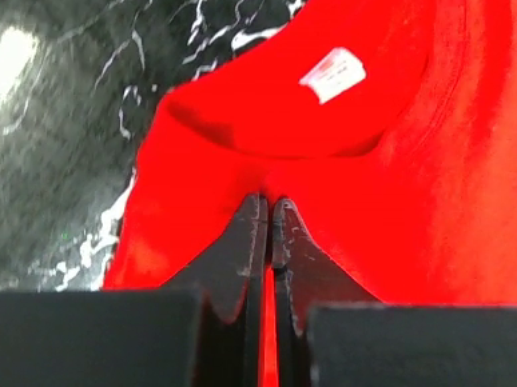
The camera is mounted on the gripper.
Width of the white label please. I need it in centimetres. Just the number. 2.5
Which is the more faraway one, the white label or the red cloth? red cloth
The white label at pixel column 339, row 70 is how far from the red cloth at pixel column 512, row 159, in centimetres? Just the number. 13.4
